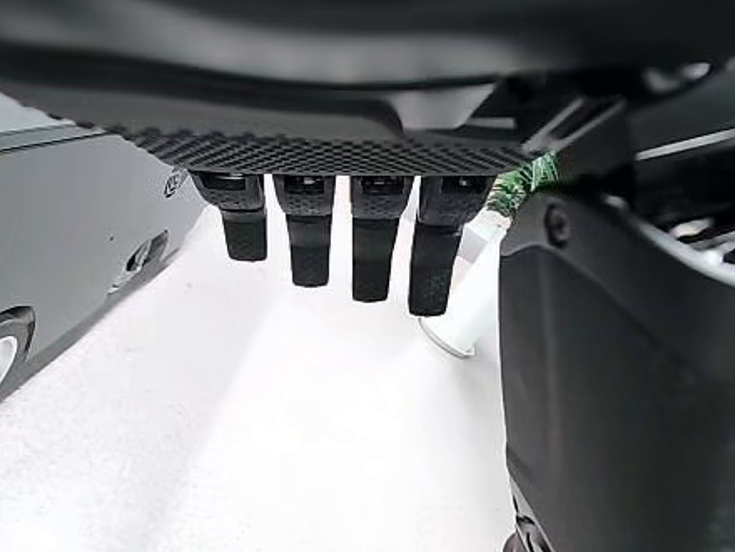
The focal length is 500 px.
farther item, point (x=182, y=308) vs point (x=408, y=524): point (x=182, y=308)
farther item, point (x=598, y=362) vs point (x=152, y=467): point (x=152, y=467)
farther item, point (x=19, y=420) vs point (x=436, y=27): point (x=19, y=420)
